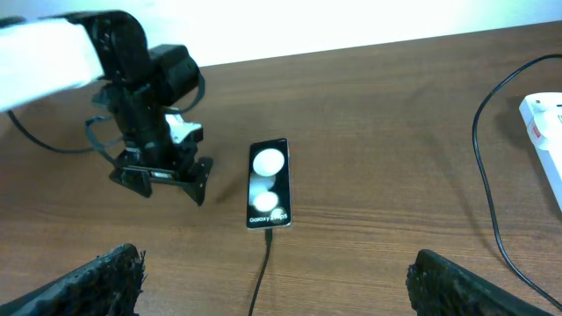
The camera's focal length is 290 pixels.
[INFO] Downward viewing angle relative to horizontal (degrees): 52
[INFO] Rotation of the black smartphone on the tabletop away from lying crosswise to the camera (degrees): 89
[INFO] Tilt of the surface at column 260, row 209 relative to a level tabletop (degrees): 1
